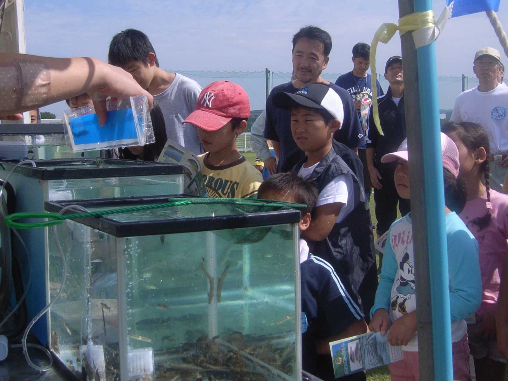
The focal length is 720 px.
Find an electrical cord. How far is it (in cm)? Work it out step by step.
Pixel: (51, 301)
Edge pixels: (32, 368), (73, 204)
Span in the image = sqrt((73 - 32)**2 + (368 - 204)**2) = 169 px
Physical span ~ 37.2 cm
Depth = focal length * physical span / span in the image = 720 * 37.2 / 169 = 158.5 cm
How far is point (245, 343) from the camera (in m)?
1.424
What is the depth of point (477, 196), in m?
2.736
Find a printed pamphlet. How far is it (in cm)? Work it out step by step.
Pixel: (363, 354)
Edge pixels: (331, 358), (402, 349)
Span in the image = sqrt((402 - 331)**2 + (358 - 349)**2) = 72 px
Physical span ~ 18.3 cm
Depth = focal length * physical span / span in the image = 720 * 18.3 / 72 = 183.0 cm
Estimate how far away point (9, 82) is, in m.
1.284
